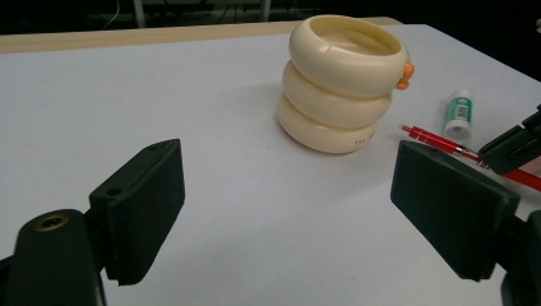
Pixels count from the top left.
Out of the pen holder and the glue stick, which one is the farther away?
the glue stick

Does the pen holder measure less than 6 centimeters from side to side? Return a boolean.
false

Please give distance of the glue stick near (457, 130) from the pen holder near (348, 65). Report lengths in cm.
Somewhere around 17.7 centimeters.

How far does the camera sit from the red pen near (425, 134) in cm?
Around 27.8 centimeters.

